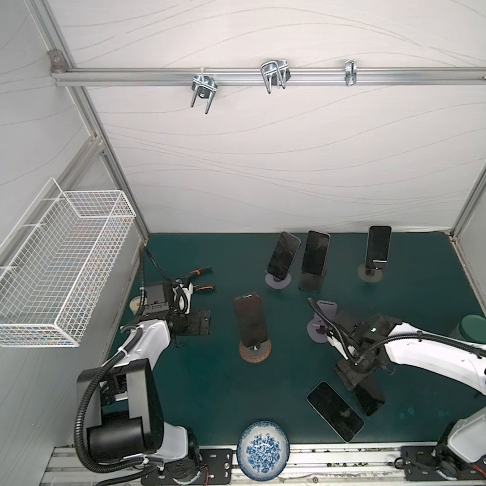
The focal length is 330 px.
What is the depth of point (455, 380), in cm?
52.6
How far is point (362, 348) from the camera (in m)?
0.626
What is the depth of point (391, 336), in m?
0.605
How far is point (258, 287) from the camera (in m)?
1.091
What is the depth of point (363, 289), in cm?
110.5
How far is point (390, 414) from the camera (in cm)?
83.0
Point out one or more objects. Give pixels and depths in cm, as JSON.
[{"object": "black phone", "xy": [321, 396], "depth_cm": 84.9}, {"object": "black phone", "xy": [377, 232], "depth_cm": 103.4}, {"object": "black phone", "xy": [287, 249], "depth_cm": 101.1}, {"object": "wooden base phone stand", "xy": [258, 353], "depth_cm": 93.0}, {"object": "black stand", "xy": [308, 282], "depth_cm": 110.6}, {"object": "black phone", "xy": [315, 256], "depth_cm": 103.3}]
